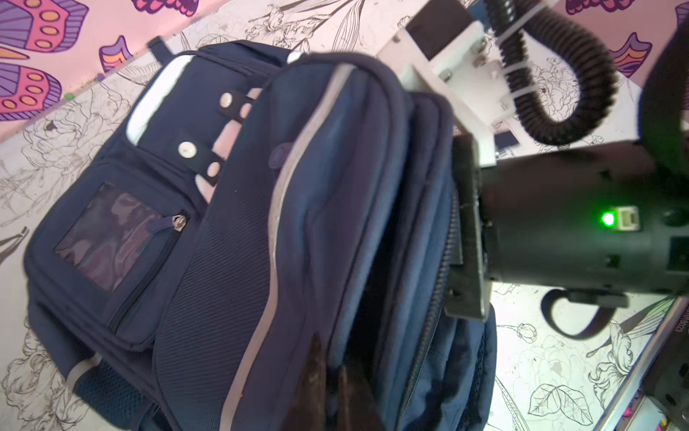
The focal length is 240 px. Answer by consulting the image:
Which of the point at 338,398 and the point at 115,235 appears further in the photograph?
the point at 115,235

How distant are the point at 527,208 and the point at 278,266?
0.108m

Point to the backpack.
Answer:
(239, 261)

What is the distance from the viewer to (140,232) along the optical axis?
217 mm

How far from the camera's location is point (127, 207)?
224 mm

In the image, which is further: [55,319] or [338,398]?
[55,319]

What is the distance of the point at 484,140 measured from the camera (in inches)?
3.86

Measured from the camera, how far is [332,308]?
8.1cm

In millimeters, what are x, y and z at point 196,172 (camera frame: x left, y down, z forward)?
(130, -34, 230)

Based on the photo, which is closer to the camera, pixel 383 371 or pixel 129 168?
pixel 383 371

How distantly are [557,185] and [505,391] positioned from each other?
0.885 feet

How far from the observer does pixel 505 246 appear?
3.95 inches

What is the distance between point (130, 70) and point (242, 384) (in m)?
0.434

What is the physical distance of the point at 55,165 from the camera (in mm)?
311

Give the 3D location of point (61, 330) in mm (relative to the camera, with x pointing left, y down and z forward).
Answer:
(238, 98, 211)

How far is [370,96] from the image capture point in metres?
0.091

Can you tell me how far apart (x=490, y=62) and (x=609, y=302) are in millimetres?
103

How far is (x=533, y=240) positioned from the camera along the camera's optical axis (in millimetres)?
95
